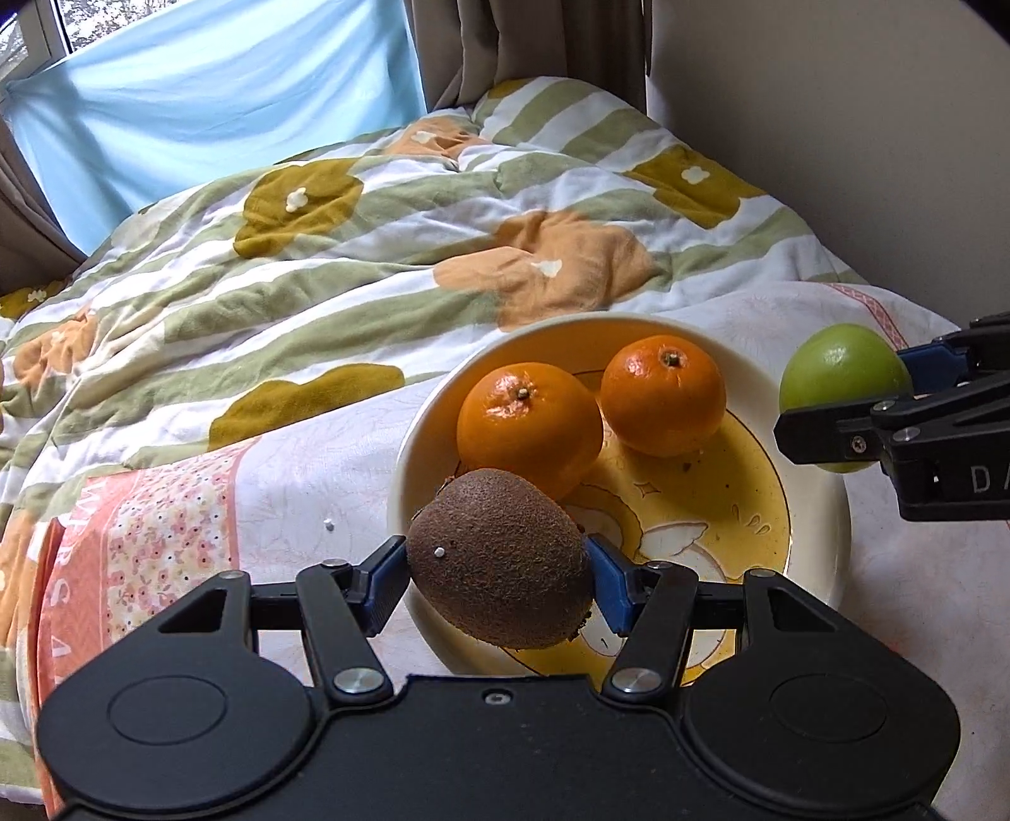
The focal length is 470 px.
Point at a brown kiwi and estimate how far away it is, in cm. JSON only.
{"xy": [510, 577], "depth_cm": 12.2}
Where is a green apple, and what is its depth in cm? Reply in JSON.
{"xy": [843, 363], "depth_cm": 12.0}
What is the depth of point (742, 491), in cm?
20.4
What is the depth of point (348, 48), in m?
0.89
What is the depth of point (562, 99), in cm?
78.5
